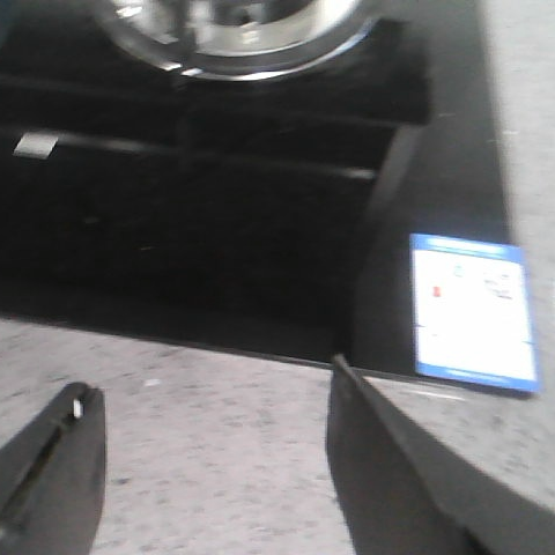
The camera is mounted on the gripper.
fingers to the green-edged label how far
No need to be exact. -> no green-edged label in view
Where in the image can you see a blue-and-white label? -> (474, 305)
